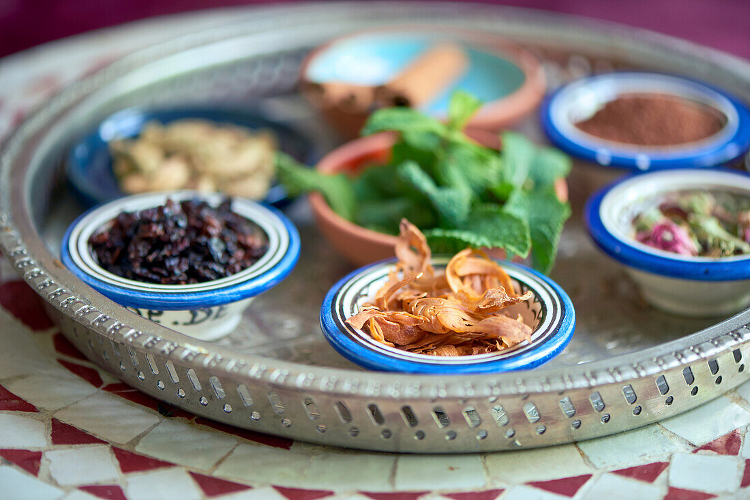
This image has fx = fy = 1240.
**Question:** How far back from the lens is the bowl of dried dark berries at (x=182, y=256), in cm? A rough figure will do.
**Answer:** Estimated at 50cm.

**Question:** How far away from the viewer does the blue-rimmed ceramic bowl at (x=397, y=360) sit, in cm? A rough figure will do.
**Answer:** 44cm.

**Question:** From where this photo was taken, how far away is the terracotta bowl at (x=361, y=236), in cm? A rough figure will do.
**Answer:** The terracotta bowl at (x=361, y=236) sits about 52cm away.

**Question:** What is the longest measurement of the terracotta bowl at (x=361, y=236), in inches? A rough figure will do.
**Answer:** Looks like 4in.

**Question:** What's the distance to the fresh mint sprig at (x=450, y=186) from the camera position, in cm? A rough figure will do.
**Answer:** Close to 53cm.

